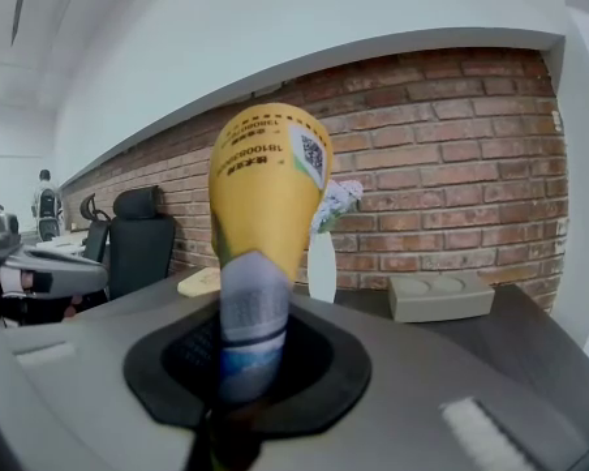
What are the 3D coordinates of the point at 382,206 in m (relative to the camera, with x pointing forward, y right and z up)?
(0.550, 0.251, 0.074)

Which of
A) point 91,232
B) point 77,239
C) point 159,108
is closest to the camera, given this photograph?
point 159,108

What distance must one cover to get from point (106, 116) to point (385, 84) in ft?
5.17

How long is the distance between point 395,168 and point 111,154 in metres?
1.60

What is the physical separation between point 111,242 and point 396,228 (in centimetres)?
135.8

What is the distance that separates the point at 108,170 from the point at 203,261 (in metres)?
1.25

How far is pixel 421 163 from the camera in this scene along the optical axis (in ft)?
1.59

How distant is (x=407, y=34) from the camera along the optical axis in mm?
296

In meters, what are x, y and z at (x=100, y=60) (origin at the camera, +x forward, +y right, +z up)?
(0.722, -1.563, 1.385)

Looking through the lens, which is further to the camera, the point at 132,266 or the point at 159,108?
the point at 132,266

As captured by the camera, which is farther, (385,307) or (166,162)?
(166,162)

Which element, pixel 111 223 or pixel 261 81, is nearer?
pixel 261 81

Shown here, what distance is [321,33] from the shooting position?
342 mm

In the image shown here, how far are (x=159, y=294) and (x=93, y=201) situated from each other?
95.9 cm

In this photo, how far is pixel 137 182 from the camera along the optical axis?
37.13 inches

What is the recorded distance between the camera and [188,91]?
1.686 feet

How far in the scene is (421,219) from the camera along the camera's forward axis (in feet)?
1.72

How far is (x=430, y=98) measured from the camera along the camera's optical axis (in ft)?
1.40

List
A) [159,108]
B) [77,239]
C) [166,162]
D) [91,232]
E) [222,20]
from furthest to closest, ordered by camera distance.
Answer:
[77,239], [91,232], [166,162], [159,108], [222,20]

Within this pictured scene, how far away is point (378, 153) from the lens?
516mm

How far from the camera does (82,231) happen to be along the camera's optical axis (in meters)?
1.24

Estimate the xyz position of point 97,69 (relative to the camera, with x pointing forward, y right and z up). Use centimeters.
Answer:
(76.0, -163.2, 133.3)

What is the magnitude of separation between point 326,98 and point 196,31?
1.911 ft
